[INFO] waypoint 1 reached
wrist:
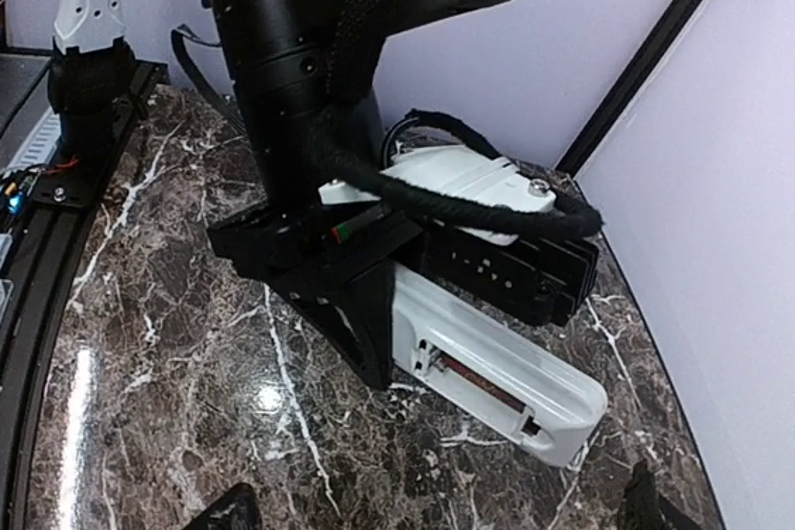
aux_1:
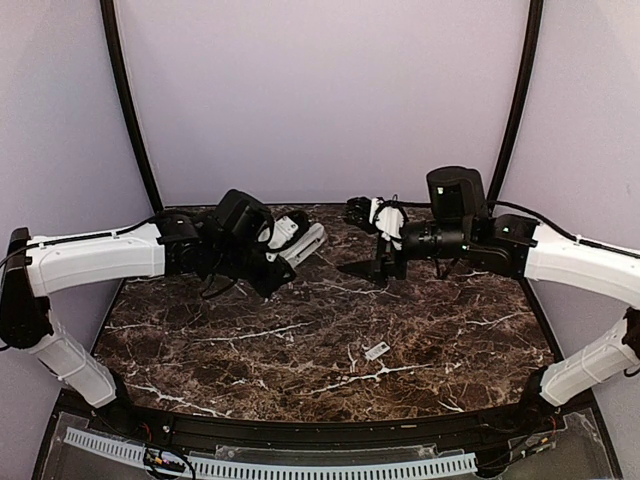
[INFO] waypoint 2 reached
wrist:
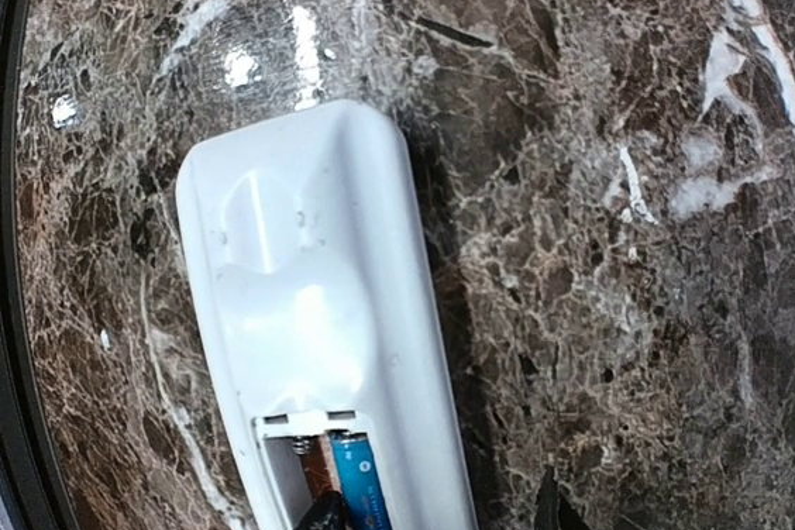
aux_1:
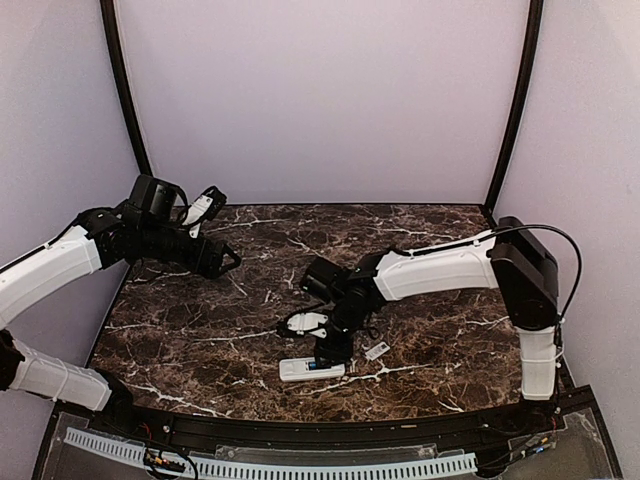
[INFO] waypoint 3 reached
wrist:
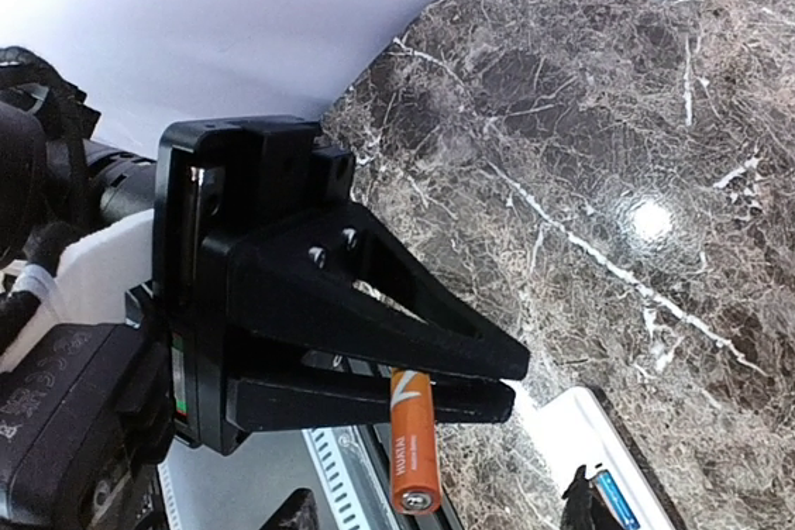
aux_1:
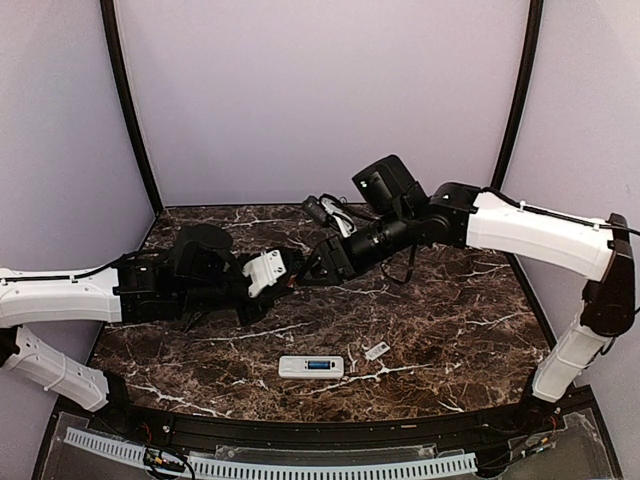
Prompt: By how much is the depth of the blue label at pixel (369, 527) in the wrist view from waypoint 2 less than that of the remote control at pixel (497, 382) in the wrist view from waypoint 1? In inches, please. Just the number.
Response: 3.6

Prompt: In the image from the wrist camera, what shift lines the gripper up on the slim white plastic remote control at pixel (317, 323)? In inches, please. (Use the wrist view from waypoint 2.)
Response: 0.8 to the left / 1.7 up

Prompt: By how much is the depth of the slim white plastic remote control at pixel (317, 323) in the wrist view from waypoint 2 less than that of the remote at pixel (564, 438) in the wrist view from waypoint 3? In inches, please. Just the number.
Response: 8.4

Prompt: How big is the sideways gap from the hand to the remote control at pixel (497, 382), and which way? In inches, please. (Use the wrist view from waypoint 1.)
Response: 0.9 to the right

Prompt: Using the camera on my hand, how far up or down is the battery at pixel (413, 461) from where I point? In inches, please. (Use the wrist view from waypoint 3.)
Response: 0.4 up

